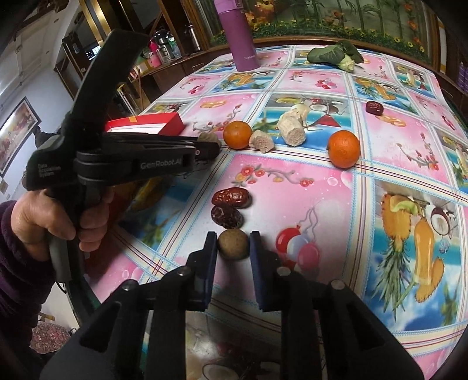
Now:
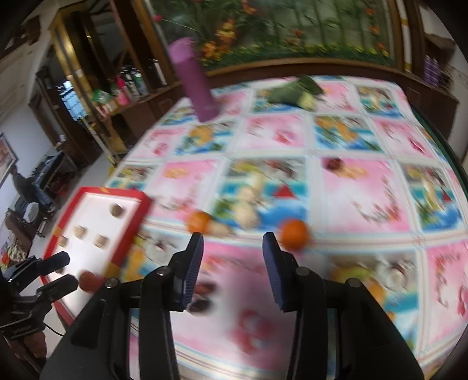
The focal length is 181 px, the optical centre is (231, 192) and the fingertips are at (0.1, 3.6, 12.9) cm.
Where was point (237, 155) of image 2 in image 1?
[279, 92]
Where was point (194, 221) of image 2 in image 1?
[236, 129]
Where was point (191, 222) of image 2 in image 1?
[231, 131]
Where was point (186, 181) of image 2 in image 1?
[223, 110]
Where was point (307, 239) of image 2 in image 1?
[356, 161]
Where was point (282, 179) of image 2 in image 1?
[326, 112]
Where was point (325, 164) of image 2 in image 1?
[367, 108]
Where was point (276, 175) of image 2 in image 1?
[320, 109]
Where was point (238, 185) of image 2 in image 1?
[281, 112]
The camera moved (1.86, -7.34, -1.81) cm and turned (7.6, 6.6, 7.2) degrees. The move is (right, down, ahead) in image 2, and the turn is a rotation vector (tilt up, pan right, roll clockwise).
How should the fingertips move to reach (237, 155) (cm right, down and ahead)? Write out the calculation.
Same point in image 1: (279, 92)
Lens distortion: too large to triangulate
Depth by eye ≈ 30.2 cm
Right of the camera = (x − centre x) × depth ÷ focal length = (237 − 231) × 30.2 ÷ 181 = 1.0 cm
Down from the camera = (y − centre y) × depth ÷ focal length = (155 − 192) × 30.2 ÷ 181 = -6.2 cm
Offset = (right, down, depth) − fingertips = (1.0, -6.2, 30.2) − (0.1, 3.6, 12.9) = (0.9, -9.8, 17.3) cm
If I closed now, would that point be between the fingertips? no
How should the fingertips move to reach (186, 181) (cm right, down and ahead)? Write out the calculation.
Same point in image 1: (223, 110)
Lens distortion: too large to triangulate
Depth by eye ≈ 29.6 cm
Right of the camera ≈ -7.7 cm
Down from the camera ≈ -1.8 cm
Offset = (right, down, depth) − fingertips = (-7.7, -1.8, 29.6) − (0.1, 3.6, 12.9) = (-7.8, -5.4, 16.7) cm
If I closed now, would that point be between the fingertips? no
